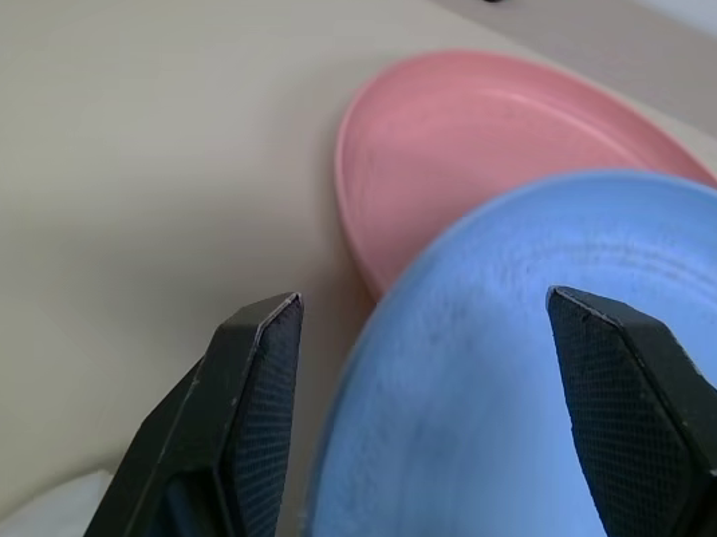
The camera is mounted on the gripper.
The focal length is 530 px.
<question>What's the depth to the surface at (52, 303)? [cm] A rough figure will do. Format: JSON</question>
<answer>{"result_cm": 14}</answer>
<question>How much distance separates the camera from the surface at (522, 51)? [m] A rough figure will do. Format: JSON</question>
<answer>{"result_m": 0.31}</answer>
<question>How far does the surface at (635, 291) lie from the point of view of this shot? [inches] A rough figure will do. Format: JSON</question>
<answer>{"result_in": 6}</answer>
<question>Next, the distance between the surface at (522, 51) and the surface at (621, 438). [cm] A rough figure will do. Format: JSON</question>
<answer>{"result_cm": 29}</answer>
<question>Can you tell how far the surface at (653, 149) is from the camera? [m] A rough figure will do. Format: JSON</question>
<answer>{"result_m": 0.26}</answer>
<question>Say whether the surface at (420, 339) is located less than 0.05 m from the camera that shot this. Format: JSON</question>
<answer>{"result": false}</answer>
